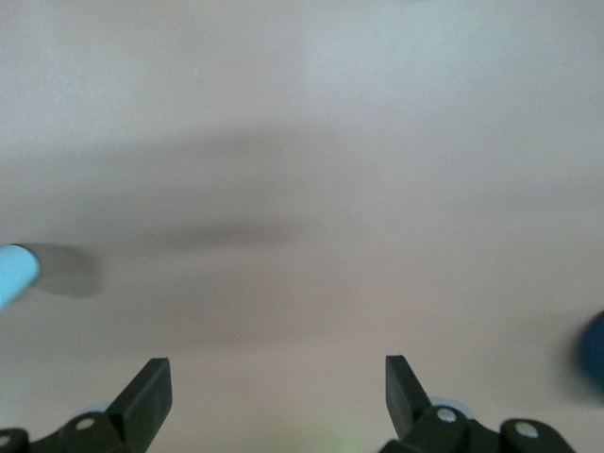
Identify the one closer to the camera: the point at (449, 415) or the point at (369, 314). The point at (449, 415).
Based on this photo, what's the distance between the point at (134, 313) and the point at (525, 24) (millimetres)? 604 mm.
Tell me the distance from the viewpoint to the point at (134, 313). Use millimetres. 521 mm.
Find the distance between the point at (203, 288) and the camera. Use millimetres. 506 mm.
